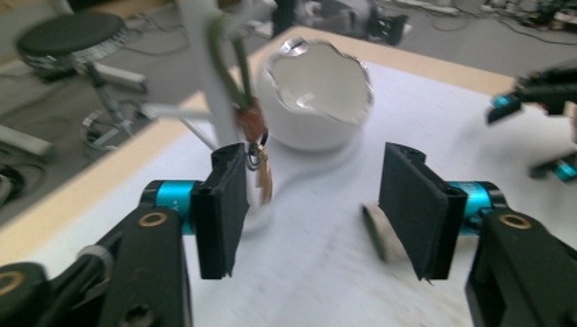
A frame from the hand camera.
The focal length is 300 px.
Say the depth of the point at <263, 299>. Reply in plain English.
Looks like 24.8cm.

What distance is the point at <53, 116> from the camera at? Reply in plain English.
About 146.3cm from the camera.

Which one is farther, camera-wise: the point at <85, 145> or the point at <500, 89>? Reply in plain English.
The point at <85, 145> is deeper.

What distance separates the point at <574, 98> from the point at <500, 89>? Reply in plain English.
That's roughly 19.8cm.

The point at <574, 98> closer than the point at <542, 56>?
Yes.

